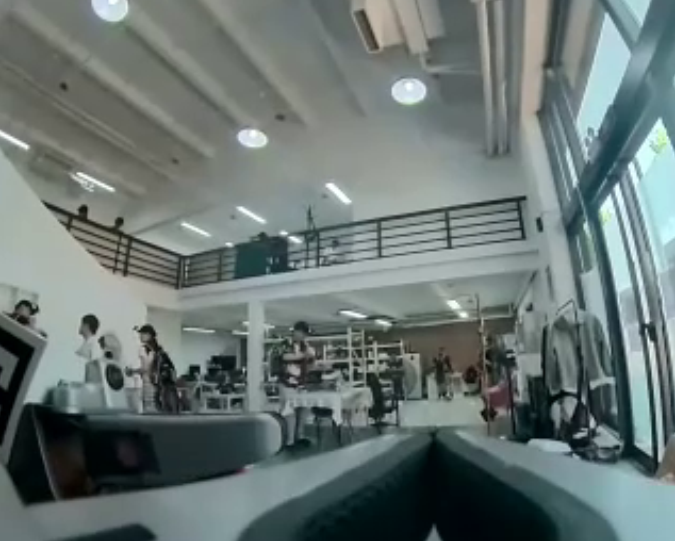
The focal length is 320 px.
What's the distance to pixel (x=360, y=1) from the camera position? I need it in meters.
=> 2.96 m
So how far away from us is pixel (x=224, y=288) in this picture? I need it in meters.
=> 6.38 m
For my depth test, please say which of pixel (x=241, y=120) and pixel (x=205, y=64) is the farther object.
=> pixel (x=241, y=120)
